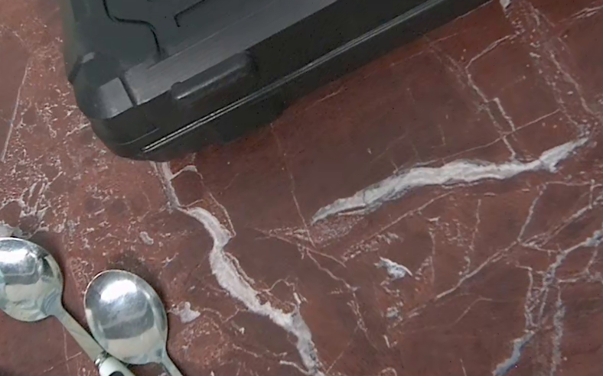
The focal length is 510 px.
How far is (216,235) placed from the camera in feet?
0.914

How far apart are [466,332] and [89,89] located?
19.7cm

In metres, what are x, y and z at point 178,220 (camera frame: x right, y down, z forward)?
(-0.069, 0.015, 0.286)

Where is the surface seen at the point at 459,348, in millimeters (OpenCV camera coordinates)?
(67, 62, 239)

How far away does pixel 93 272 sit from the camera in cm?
29.0

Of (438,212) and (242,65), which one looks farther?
(438,212)

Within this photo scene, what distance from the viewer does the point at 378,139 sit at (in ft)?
0.887

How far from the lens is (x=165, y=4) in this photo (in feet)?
0.751

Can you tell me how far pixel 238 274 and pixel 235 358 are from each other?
0.037 metres

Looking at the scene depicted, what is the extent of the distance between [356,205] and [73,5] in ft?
0.560

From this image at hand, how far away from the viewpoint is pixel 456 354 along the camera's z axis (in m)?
0.238

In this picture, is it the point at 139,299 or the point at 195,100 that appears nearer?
the point at 195,100

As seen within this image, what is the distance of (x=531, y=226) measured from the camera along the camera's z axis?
0.799 ft

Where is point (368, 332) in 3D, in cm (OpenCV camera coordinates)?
(2.9, 6.0, 24.9)

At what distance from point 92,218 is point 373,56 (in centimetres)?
18.3

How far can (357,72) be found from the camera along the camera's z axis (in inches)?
11.13

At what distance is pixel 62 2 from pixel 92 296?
0.145m

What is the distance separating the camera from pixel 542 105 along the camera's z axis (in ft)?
0.837

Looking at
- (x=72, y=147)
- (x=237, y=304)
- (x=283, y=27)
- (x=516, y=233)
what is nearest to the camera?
(x=283, y=27)

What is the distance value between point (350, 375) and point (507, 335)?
69 mm

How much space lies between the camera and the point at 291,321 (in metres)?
0.258

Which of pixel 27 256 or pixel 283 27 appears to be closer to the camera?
pixel 283 27

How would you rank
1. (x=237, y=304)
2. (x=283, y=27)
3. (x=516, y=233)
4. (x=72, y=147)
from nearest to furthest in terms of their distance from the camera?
(x=283, y=27) → (x=516, y=233) → (x=237, y=304) → (x=72, y=147)
